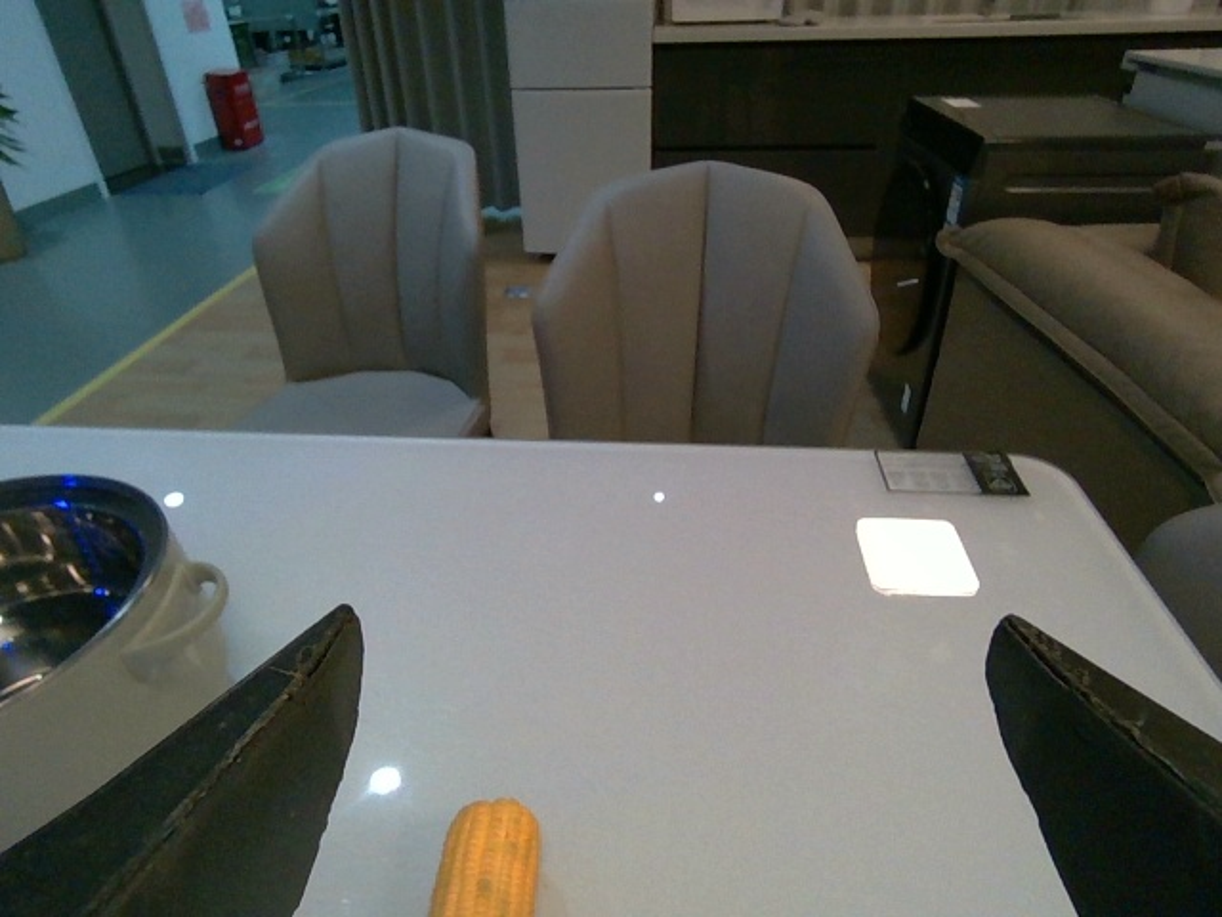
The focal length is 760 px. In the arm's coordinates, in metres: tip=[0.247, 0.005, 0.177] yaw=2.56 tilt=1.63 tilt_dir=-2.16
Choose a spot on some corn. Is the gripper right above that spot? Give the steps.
Corn: pixel (489, 858)
Going straight down, the gripper lands: below the picture
Error right in the picture: about -0.077 m
Error up in the picture: about 0.171 m
Picture right, in the arm's axes = (cos(yaw), sin(yaw)) = (cos(2.56), sin(2.56)) = (-0.836, 0.549)
Picture up, in the arm's axes = (-sin(yaw), cos(yaw)) = (-0.549, -0.836)
Move = error right * picture right + error up * picture up = -0.077 * (-0.836, 0.549) + 0.171 * (-0.549, -0.836) = (-0.030, -0.185) m
Target = tip + move = (0.247, 0.005) + (-0.030, -0.185) = (0.217, -0.180) m
Distance to move = sqrt((-0.030)^2 + (-0.185)^2) = 0.187 m
Lined up (within 0.02 m)? 0.187 >= 0.02, so no
